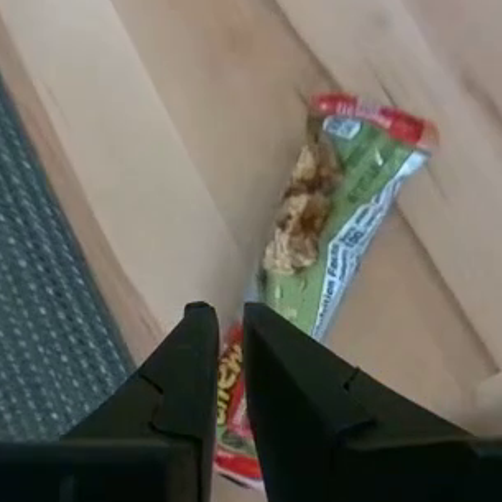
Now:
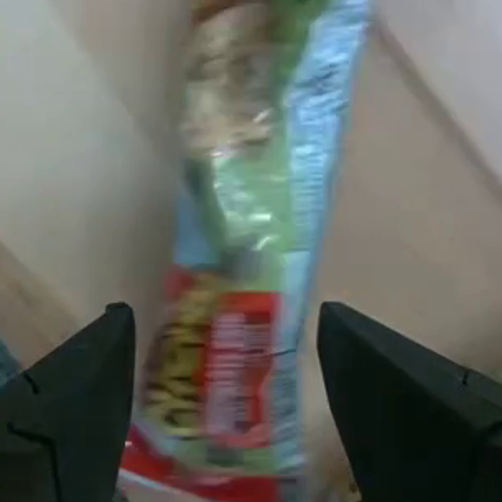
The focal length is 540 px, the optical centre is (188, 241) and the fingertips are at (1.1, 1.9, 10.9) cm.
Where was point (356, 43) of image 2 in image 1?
[377, 222]
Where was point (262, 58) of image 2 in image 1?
[320, 224]
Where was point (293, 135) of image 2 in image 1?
[327, 267]
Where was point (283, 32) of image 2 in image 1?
[337, 211]
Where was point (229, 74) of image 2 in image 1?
[299, 228]
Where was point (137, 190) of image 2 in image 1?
[228, 283]
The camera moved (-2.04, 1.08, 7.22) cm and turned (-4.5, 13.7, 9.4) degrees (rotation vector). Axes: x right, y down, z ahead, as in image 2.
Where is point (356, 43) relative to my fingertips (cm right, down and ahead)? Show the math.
Match in image 1: (377, 222)
Lens distortion: small
Corrected for the turn = (377, 222) rotated by (4.5, -13.7, -9.4) degrees = (234, 162)
Shift in x = 234 − 356 = -122 px
Pixels from centre = 234 − 188 = 46 px
Depth = (focal length × move right − pixels from centre × move ahead) / shift = (540 × (-2.04) − 46 × 7.22) / (-122) = (-1101.6 − 332.12) / (-122) = -1433.72 / (-122) = 11.8 cm
Right of the camera = (x − centre x) × depth / focal length = (356 − 188) × 11.8 / 540 = 3.7 cm
Down from the camera = (y − centre y) × depth / focal length = (43 − 241) × 11.8 / 540 = -4.3 cm
From the fingertips = (right, down, depth) − fingertips = (3.7, -4.3, 11.8) − (1.1, 1.9, 10.9) = (2.6, -6.2, 0.9) cm
Between the fingers? no
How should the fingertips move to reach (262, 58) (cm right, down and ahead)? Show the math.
Match in image 1: (320, 224)
Lens distortion: small
Corrected for the turn = (320, 224) rotated by (4.5, -13.7, -9.4) degrees = (181, 172)
Shift in y = 172 − 58 = 114 px
Pixels from centre = 172 − 241 = -69 px
Depth = (focal length × move down − pixels from centre × move ahead) / shift = (540 × 1.08 − (-69) × 7.22) / 114 = (583.2 − (-498.18)) / 114 = 1081.38 / 114 = 9.5 cm
Right of the camera = (x − centre x) × depth / focal length = (262 − 188) × 9.5 / 540 = 1.3 cm
Down from the camera = (y − centre y) × depth / focal length = (58 − 241) × 9.5 / 540 = -3.2 cm
From the fingertips = (right, down, depth) − fingertips = (1.3, -3.2, 9.5) − (1.1, 1.9, 10.9) = (0.2, -5.1, -1.4) cm
Between the fingers? no
